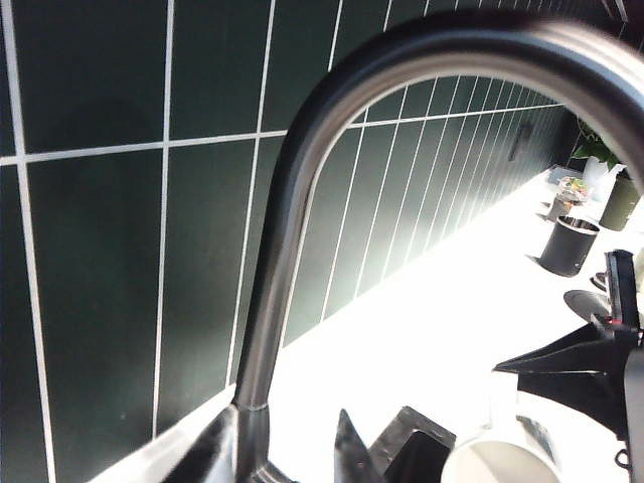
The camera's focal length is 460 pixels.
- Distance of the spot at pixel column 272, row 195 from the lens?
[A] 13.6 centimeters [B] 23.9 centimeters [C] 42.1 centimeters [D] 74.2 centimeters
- B
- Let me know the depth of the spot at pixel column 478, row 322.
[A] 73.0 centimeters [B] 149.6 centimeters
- A
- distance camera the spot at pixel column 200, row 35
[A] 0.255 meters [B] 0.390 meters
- A
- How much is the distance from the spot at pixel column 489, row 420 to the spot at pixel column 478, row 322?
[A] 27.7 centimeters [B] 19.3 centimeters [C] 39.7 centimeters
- C
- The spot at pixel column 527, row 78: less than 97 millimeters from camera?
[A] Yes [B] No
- B
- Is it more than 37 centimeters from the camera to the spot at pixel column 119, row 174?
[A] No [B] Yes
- A
